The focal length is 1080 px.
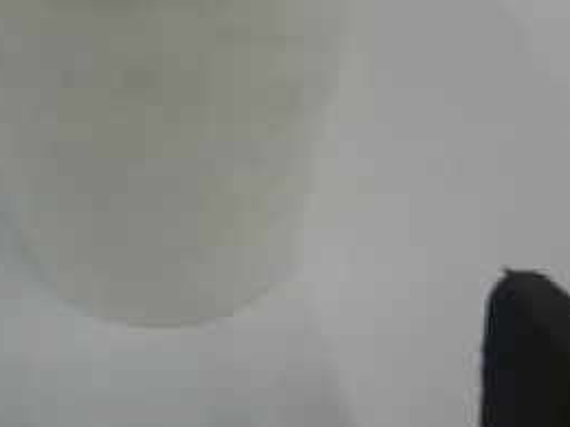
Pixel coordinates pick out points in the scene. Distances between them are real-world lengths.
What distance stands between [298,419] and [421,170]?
6.0 centimetres

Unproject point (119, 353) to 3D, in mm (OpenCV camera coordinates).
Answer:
(-27, 23, 180)

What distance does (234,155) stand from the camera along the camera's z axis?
152 millimetres

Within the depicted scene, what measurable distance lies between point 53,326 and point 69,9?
0.242 feet

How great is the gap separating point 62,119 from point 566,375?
0.073 meters

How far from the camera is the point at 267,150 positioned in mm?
156

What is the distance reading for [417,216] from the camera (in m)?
0.203

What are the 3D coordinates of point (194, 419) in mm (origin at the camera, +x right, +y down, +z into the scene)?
(-14, 31, 173)

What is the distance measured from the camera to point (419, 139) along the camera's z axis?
21.7 centimetres

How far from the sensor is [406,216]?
20.3cm

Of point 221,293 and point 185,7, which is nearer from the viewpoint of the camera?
point 185,7

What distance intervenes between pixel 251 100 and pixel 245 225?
29 millimetres

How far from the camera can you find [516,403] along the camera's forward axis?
0.114 metres

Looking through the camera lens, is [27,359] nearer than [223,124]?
No

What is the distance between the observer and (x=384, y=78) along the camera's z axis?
229 millimetres

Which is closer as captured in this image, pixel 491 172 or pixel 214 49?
pixel 214 49

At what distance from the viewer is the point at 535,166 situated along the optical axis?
21.4 cm

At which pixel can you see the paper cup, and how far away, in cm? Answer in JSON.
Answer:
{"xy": [141, 16], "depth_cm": 12.5}
